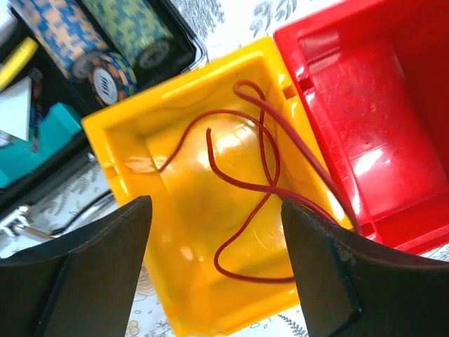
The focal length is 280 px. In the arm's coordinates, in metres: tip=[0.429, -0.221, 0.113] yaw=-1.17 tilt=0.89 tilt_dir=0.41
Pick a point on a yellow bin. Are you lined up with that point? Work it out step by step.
Yellow bin: at (198, 212)
Where the gripper would land, going straight down: (218, 193)
Gap right in the picture: about -0.017 m
Gap up in the picture: about -0.017 m
Picture right, in the arm's axes = (cos(yaw), sin(yaw)) = (cos(-1.17), sin(-1.17)) = (0.390, -0.921)
Picture up, in the arm's axes = (-sin(yaw), cos(yaw)) = (0.921, 0.390)
Move = gap right * picture right + gap up * picture up = -0.017 * (0.390, -0.921) + (-0.017) * (0.921, 0.390) = (-0.022, 0.009) m
Target = tip + move = (0.429, -0.221) + (-0.022, 0.009) = (0.407, -0.212) m
Length of the move = sqrt((-0.022)^2 + 0.009^2) = 0.024 m
Lined up (within 0.02 m)? 0.024 >= 0.02, so no
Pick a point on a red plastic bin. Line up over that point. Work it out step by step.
Red plastic bin: at (367, 61)
Where the gripper would land, going straight down: (218, 193)
Gap right in the picture: about 0.122 m
Gap up in the picture: about 0.109 m
Picture right, in the arm's axes = (cos(yaw), sin(yaw)) = (cos(-1.17), sin(-1.17)) = (0.390, -0.921)
Picture up, in the arm's axes = (-sin(yaw), cos(yaw)) = (0.921, 0.390)
Move = gap right * picture right + gap up * picture up = 0.122 * (0.390, -0.921) + 0.109 * (0.921, 0.390) = (0.148, -0.070) m
Target = tip + move = (0.429, -0.221) + (0.148, -0.070) = (0.577, -0.291) m
Length of the move = sqrt(0.148^2 + (-0.070)^2) = 0.164 m
Lined up to begin with (within 0.02 m)? 0.164 >= 0.02, so no
